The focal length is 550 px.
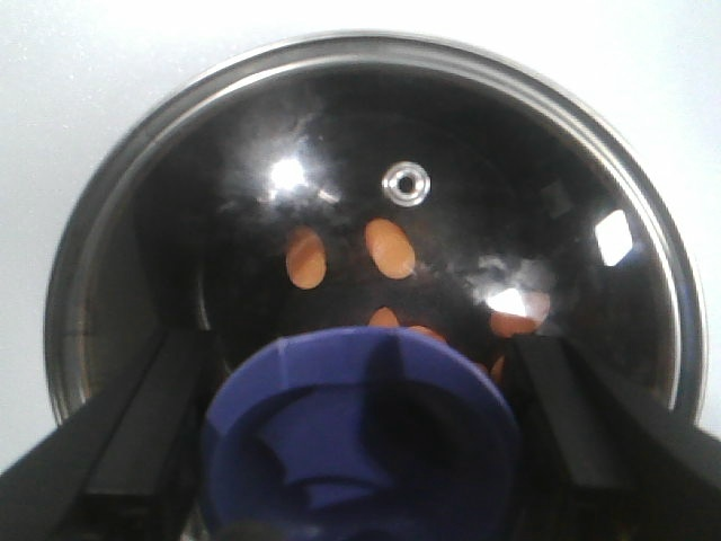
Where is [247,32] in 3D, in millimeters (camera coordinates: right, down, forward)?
(-46, -87, 226)

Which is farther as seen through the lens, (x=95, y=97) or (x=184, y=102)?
(x=95, y=97)

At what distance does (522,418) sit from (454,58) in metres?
0.09

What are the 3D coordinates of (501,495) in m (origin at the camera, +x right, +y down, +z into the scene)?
(0.023, 0.041, 0.092)

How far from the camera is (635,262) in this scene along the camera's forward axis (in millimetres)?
151

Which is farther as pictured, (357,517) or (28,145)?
(28,145)

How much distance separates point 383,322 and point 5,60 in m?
0.19

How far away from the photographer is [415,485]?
96mm

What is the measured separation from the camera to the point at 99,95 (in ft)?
0.76

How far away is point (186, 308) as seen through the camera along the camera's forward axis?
0.735 ft

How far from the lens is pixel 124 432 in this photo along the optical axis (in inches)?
3.05

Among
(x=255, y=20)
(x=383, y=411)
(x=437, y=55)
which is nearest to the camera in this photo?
(x=383, y=411)

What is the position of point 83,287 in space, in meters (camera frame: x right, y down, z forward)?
(-0.075, 0.011, 0.150)

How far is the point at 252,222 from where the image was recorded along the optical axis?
0.762 ft

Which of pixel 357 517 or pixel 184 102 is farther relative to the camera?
pixel 184 102

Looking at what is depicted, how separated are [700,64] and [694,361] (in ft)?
0.46

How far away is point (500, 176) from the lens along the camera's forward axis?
0.746 feet

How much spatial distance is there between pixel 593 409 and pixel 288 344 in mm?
49

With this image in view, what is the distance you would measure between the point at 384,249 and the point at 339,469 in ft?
0.47

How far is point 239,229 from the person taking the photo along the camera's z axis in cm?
23.2

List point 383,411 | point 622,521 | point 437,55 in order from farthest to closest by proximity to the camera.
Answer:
point 437,55 > point 383,411 > point 622,521

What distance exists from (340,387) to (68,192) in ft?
0.65

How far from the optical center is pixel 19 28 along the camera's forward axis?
0.23 meters
